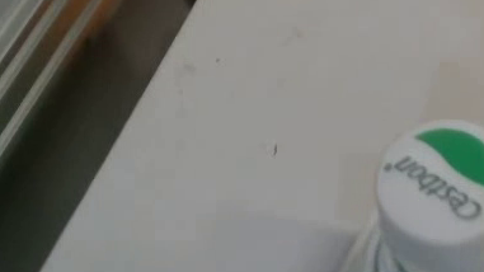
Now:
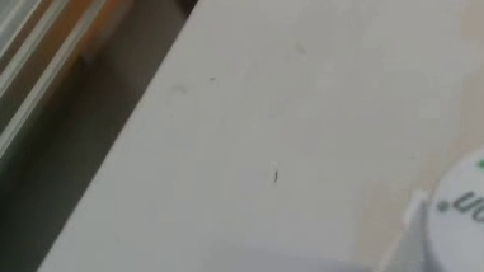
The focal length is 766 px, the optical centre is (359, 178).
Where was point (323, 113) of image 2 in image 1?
[318, 93]
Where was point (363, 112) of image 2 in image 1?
[355, 92]
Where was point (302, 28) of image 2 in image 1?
[300, 14]
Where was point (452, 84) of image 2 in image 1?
[436, 67]
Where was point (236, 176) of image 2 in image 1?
[239, 148]
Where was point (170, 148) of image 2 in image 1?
[178, 123]
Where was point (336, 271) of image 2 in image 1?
[330, 234]
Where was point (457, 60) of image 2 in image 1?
[441, 45]
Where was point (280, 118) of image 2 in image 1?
[279, 97]
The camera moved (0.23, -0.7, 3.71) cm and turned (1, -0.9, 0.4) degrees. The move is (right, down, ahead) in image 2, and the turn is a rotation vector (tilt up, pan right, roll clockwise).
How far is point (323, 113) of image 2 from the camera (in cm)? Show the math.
Match in image 1: (318, 93)
Lens distortion: small
Without the rotation = (318, 93) rotated by (-1, 0.9, -0.4) degrees = (330, 107)
Disparity in x = 330 − 323 = 7 px, too small to triangulate
Estimated depth ≈ 37.3 cm
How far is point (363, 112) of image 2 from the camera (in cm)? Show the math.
Match in image 1: (355, 92)
Lens distortion: small
Without the rotation = (355, 92) rotated by (-1, 0.9, -0.4) degrees = (366, 105)
Disparity in y = 105 − 112 = -7 px, too small to triangulate
Estimated depth ≈ 36.9 cm
